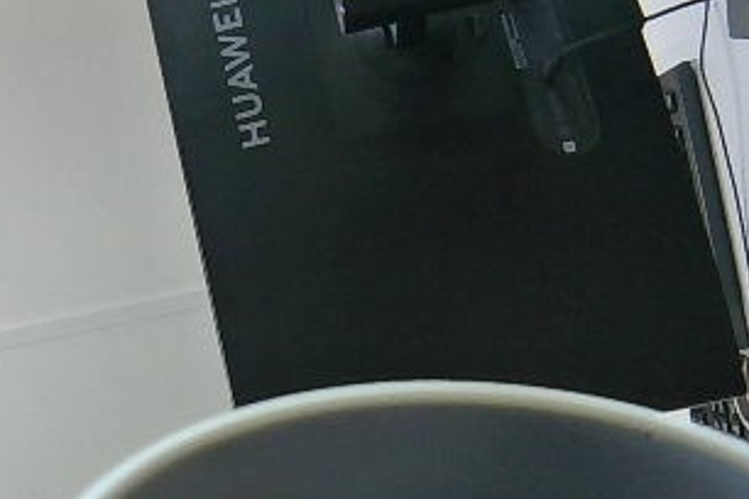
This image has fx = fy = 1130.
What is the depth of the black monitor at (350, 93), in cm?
74.5
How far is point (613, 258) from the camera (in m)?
0.710
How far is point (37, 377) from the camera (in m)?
2.636
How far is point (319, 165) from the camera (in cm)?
70.7
